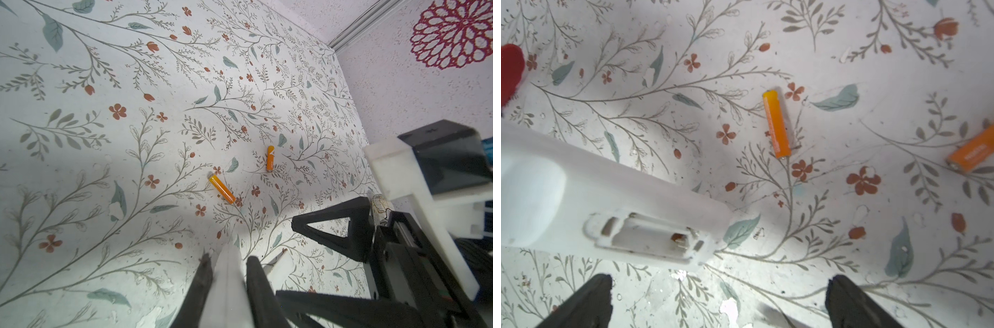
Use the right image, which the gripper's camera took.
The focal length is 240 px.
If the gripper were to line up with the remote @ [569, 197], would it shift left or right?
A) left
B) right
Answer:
A
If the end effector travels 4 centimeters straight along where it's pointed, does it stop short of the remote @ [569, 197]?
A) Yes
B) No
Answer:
B
